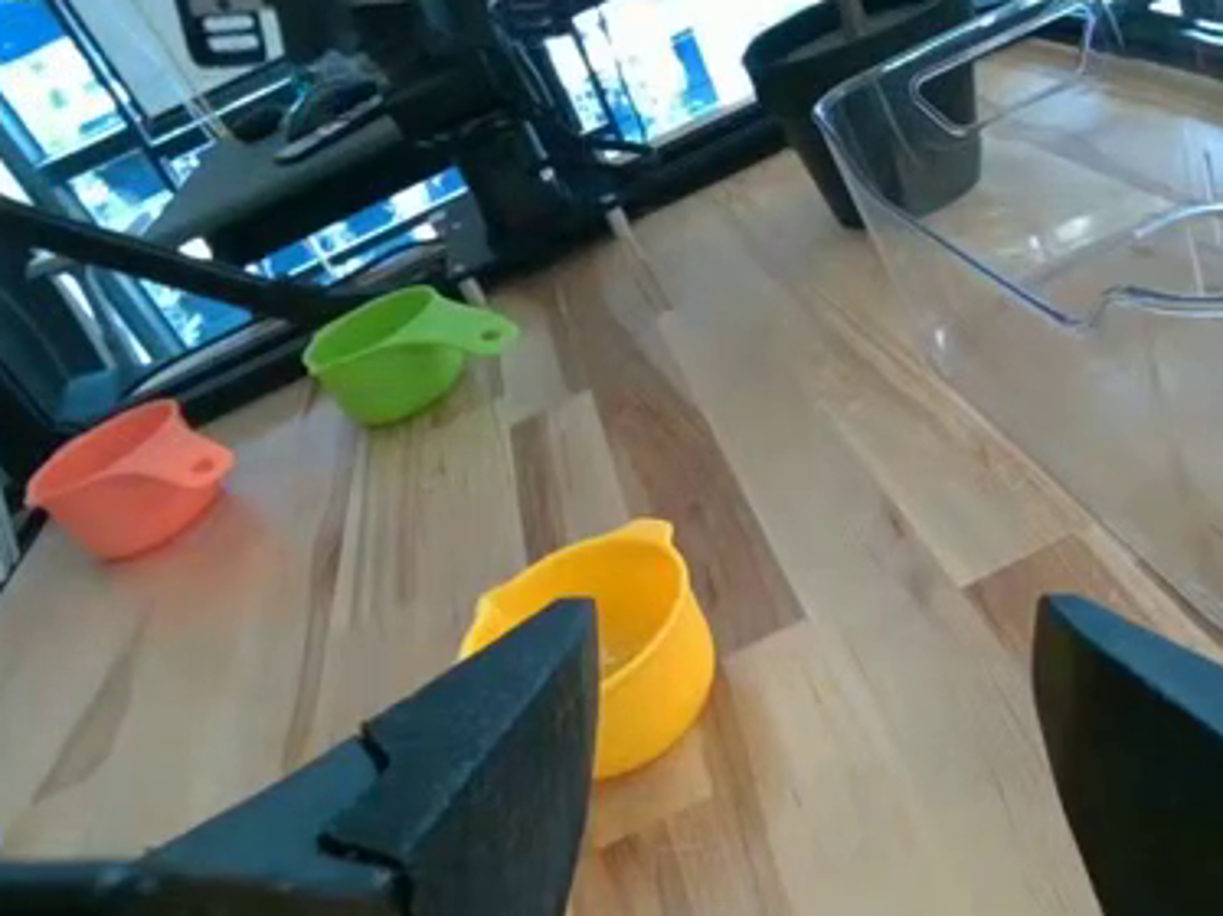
The plant pot at (809, 60) doesn't move. Which way, right or left, does the green cup at (387, 354) need to travel in the image to reach it?
Answer: right
what sideways direction should the orange cup at (125, 485) move in to be centred in the image horizontally?
Answer: right
Would the robot find the orange cup at (125, 485) too wide for its fingers, which open to 1 inch? (yes/no)
Answer: yes
Should the plant pot at (809, 60) go down or up in the frame in order to reach the green cup at (387, 354)?
Answer: down
